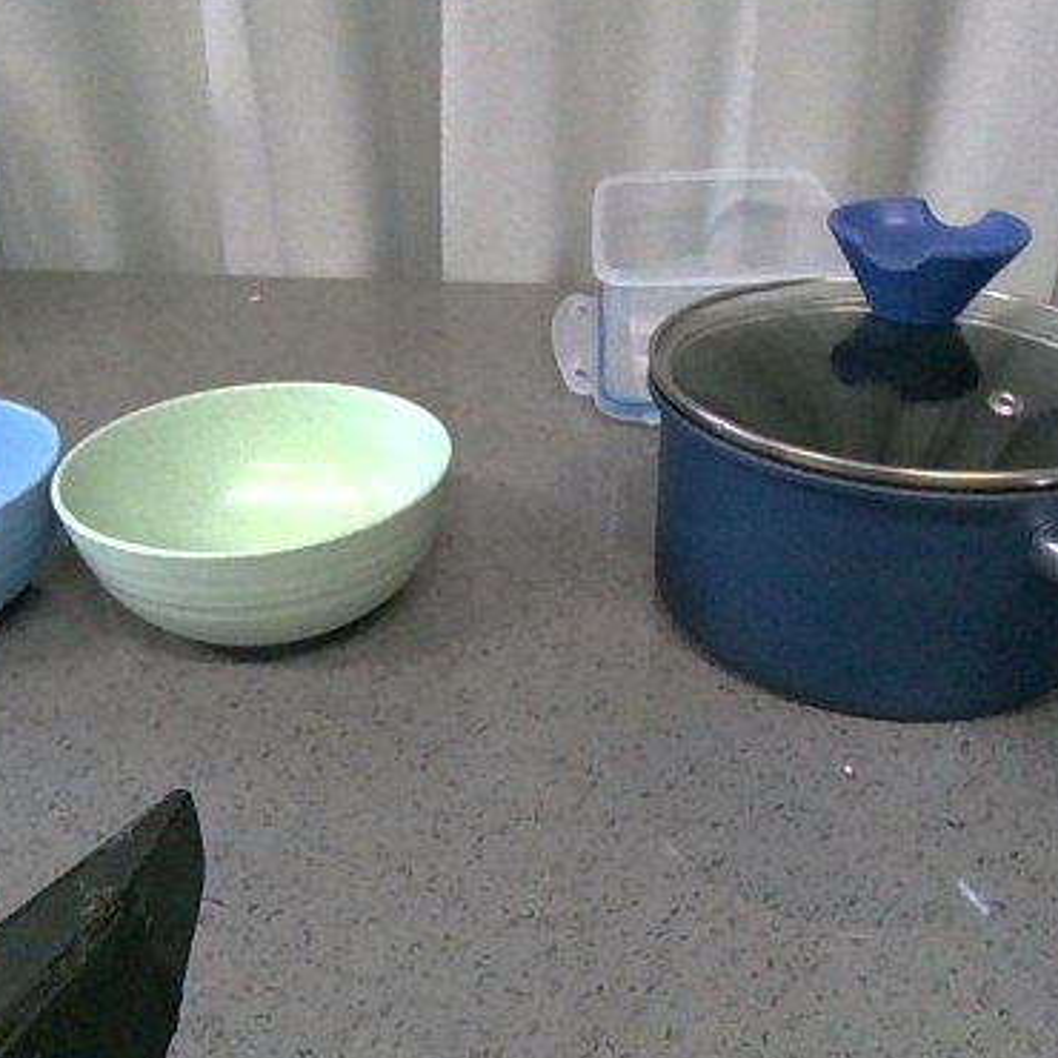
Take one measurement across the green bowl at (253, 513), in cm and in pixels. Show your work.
Real size ≈ 12.5 cm
Edges: (61, 514), (438, 514)
Size in the image = 438 - 61 = 377 px
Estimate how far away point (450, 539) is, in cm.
46.1
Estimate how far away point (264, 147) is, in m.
0.72
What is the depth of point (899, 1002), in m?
0.27
